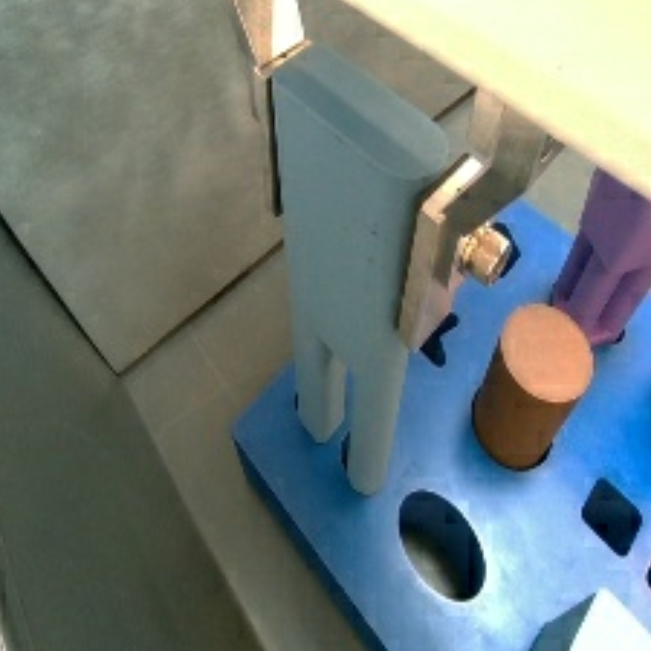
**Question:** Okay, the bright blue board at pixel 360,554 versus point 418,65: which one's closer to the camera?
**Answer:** the bright blue board at pixel 360,554

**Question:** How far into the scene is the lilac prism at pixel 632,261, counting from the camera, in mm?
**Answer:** 206 millimetres

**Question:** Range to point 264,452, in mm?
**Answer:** 239 millimetres

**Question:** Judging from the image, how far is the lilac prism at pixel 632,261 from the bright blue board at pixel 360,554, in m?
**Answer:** 0.161 metres

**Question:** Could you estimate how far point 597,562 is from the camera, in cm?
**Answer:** 20.8 centimetres

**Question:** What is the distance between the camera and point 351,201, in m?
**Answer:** 0.127 metres

